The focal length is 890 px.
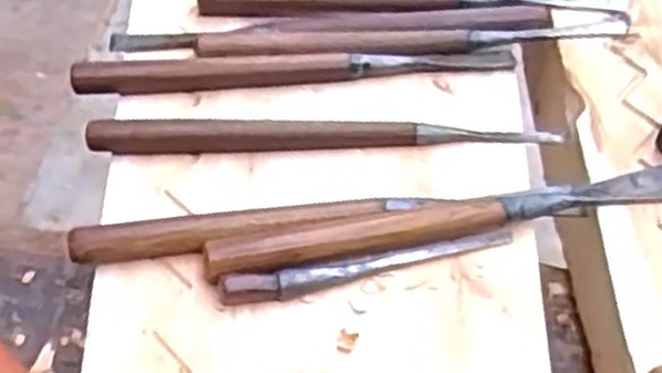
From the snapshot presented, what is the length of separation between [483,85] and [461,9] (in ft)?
0.160

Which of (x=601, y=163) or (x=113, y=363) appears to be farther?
(x=601, y=163)

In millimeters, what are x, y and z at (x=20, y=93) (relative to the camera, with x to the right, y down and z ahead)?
(-471, -141, 1367)

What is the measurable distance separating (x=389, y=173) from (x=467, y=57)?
9.3 centimetres

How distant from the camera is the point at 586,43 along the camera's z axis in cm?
53.6

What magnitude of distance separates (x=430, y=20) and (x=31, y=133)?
2.946 feet

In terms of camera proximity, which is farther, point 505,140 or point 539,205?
point 505,140

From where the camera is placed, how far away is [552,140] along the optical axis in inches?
19.49

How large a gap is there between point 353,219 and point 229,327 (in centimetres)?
7.8

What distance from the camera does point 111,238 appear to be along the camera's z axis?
16.25 inches

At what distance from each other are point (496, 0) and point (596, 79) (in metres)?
0.079

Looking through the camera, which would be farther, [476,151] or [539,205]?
[476,151]

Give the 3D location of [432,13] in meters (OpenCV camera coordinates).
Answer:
(0.061, -0.103, 0.536)

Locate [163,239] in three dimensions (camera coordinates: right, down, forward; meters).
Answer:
(-0.078, 0.025, 0.416)

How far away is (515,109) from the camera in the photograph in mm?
531

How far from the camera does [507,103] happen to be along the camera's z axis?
1.744ft

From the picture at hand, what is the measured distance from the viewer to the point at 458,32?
0.531 meters

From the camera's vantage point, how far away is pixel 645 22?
0.543 m

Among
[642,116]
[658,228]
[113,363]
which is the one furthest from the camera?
[642,116]

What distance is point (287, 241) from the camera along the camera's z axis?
415 mm

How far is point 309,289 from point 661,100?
9.13 inches

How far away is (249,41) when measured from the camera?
51.0 centimetres

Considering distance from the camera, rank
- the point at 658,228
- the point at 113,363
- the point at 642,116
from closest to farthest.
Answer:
1. the point at 113,363
2. the point at 658,228
3. the point at 642,116
